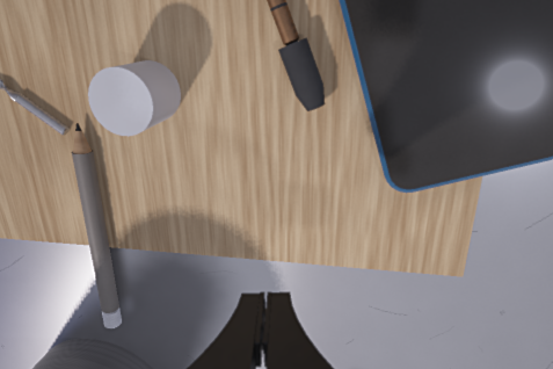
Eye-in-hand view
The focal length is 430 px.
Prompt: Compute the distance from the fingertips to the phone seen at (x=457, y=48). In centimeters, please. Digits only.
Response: 10.8

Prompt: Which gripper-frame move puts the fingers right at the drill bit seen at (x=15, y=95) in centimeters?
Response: left: 11.0, up: 5.8 and forward: 7.1

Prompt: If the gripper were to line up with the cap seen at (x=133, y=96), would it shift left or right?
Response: left

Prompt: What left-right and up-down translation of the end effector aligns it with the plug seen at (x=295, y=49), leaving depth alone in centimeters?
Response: right: 1.0 and up: 7.7

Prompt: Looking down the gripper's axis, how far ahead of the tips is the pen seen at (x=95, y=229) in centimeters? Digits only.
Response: 6.5

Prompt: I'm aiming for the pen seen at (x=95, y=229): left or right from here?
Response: left

